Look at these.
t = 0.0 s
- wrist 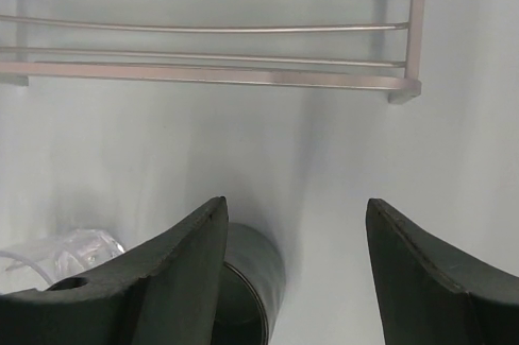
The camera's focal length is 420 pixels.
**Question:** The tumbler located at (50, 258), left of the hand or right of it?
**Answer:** The tumbler located at (50, 258) lies to the gripper's left.

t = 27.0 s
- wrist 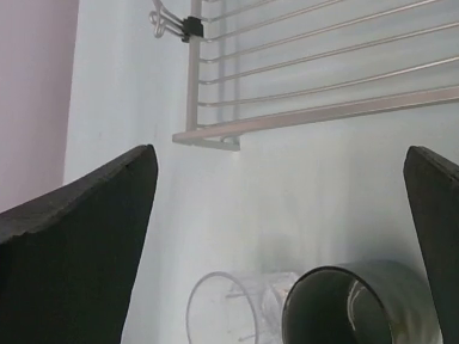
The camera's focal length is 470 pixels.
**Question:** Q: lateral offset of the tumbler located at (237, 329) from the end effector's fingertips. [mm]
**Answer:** Centering the tool tip on the tumbler located at (237, 329) calls for a sideways translation of 43 mm left.

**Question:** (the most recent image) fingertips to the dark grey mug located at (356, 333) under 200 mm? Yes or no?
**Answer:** No

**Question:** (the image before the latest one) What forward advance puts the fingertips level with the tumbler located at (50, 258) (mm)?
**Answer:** Measured along the approach axis, the fingertips are short of the tumbler located at (50, 258) by 34 mm.

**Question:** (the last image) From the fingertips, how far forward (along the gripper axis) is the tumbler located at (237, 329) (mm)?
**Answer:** Along the gripper's pointing direction, the tumbler located at (237, 329) lies ahead of the fingertips by 29 mm.

